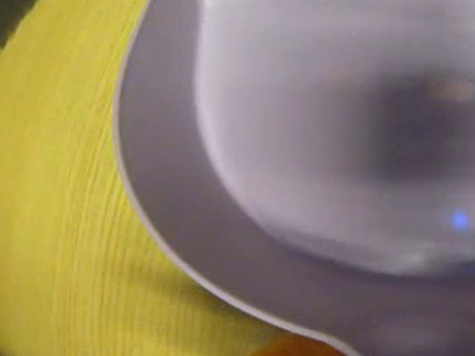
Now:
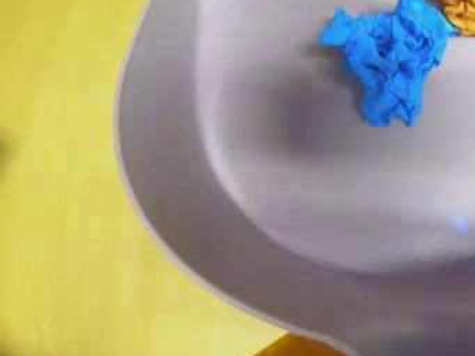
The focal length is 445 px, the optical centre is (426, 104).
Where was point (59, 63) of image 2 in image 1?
out of view
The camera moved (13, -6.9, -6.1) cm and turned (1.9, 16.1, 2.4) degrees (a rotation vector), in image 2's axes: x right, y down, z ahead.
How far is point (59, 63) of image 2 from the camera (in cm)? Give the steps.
Match in image 1: out of view, so can't triangulate
Depth by eye ≈ 24.0 cm
